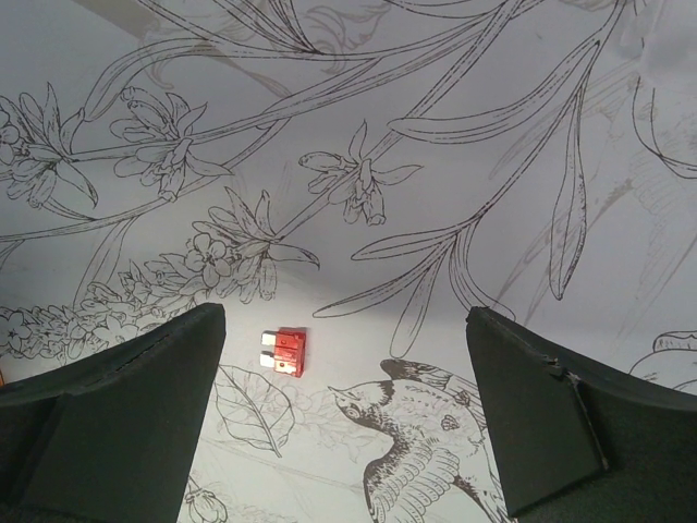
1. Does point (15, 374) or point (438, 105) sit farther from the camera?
I think point (15, 374).
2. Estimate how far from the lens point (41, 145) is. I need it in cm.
Approximately 17.5 centimeters.
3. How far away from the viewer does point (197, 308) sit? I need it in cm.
I'd say 13.5 centimeters.
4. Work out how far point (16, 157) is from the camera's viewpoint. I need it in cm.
Roughly 17.7 centimeters.
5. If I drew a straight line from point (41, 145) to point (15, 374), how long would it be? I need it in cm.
My estimate is 10.7 centimeters.
